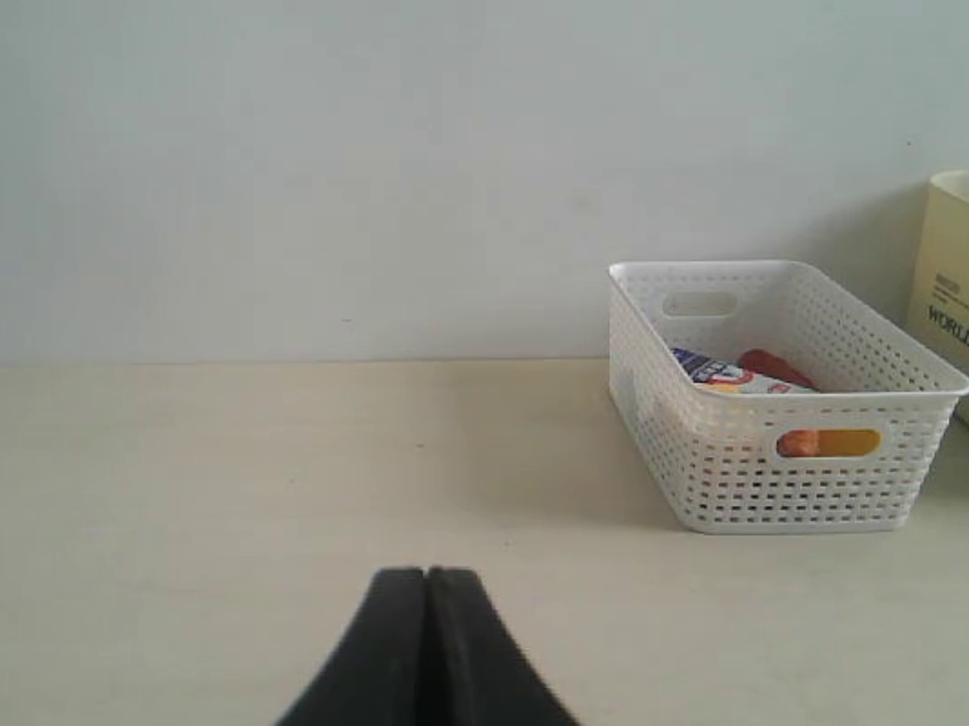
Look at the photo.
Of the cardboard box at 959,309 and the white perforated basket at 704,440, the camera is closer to the white perforated basket.
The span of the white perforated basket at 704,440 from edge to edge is 20.5cm.
